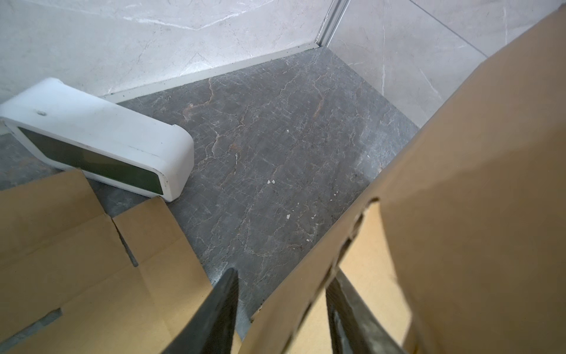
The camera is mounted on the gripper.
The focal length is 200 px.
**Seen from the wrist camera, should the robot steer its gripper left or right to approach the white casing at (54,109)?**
left

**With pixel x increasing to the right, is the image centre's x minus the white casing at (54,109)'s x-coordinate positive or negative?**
positive

